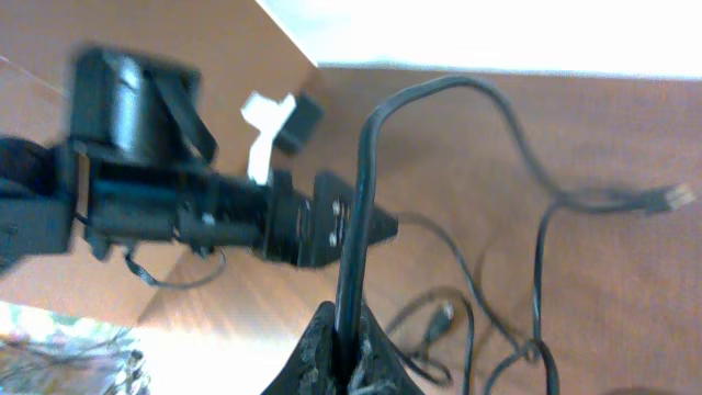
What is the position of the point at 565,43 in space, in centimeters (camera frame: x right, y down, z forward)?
(27.4, -19.2, 44.4)

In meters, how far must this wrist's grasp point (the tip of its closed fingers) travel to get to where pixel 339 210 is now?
0.157

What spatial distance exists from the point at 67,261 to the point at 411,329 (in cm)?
76.4

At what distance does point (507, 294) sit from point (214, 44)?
78.4cm

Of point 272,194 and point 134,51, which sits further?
point 134,51

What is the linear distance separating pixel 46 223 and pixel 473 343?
15.23 inches

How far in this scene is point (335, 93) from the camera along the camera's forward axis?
0.846 m

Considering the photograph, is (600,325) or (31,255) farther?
(600,325)

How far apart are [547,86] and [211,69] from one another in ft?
2.281

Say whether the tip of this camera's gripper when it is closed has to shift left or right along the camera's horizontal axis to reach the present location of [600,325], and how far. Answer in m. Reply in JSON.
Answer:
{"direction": "right", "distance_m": 0.234}

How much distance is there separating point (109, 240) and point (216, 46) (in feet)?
2.331

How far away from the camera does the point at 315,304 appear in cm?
55.4

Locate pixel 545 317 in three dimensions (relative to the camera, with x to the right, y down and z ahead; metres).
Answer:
(0.200, 0.123, 0.356)

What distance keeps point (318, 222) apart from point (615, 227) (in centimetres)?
31.5

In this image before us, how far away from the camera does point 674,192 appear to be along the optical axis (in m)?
0.342

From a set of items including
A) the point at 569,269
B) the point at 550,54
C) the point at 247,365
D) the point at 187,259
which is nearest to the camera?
the point at 569,269

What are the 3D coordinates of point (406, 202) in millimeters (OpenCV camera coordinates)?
(89, 10, 544)

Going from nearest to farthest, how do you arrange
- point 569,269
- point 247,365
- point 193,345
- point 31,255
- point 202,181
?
point 31,255
point 202,181
point 569,269
point 247,365
point 193,345

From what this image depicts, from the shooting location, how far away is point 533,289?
14.82 inches

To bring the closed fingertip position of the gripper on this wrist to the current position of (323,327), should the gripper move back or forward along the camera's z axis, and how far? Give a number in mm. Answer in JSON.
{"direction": "back", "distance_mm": 18}

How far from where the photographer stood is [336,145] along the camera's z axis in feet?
2.415

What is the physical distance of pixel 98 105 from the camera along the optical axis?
0.199m

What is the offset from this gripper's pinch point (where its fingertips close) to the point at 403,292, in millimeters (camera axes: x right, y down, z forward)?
(73, 93, 376)

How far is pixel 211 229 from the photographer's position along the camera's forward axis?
9.69 inches

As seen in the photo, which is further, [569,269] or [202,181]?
[569,269]

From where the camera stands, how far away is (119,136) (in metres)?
0.207

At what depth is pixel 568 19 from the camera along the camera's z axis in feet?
1.359
